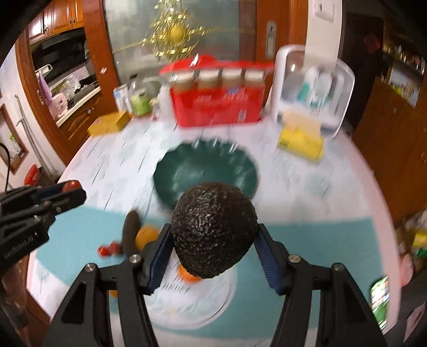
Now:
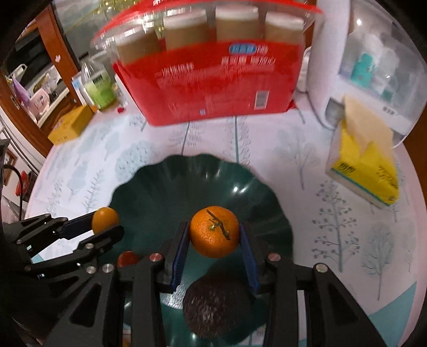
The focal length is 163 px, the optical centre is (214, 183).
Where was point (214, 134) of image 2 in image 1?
[217, 133]
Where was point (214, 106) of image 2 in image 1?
[218, 118]
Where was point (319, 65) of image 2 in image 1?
[274, 95]
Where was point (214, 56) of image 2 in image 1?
[220, 94]
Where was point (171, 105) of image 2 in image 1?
[196, 116]
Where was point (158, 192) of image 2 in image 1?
[191, 154]
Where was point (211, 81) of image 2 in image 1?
[218, 105]
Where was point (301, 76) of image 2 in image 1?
[269, 102]
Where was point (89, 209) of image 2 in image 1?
[142, 167]
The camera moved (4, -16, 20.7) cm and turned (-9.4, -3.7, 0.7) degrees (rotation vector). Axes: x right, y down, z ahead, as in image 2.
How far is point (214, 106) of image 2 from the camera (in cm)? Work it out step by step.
Same point in image 1: (218, 118)
Lens distortion: too large to triangulate
Depth by eye ≈ 24.6 cm
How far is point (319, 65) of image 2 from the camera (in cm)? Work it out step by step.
Same point in image 1: (274, 95)
Lens distortion: too large to triangulate
Depth by eye ≈ 18.1 cm
